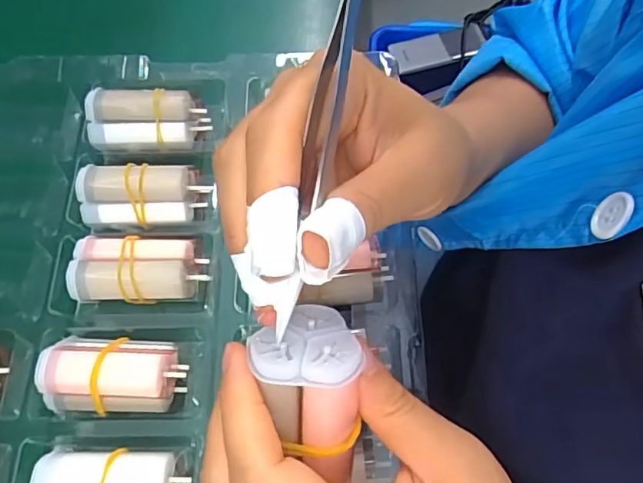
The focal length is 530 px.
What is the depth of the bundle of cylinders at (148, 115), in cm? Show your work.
Edge pixels: (85, 119), (211, 122)
Real size: about 7.5 cm
Apparent size = sqrt((211 - 85)^2 + (122 - 119)^2) = 126 px
Depth = focal length * real size / apparent size = 530 * 7.5 / 126 = 31.5 cm
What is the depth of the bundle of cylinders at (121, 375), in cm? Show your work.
Edge pixels: (35, 368), (186, 374)
Real size: about 7.7 cm
Apparent size = sqrt((186 - 35)^2 + (374 - 368)^2) = 151 px
Depth = focal length * real size / apparent size = 530 * 7.7 / 151 = 27.0 cm
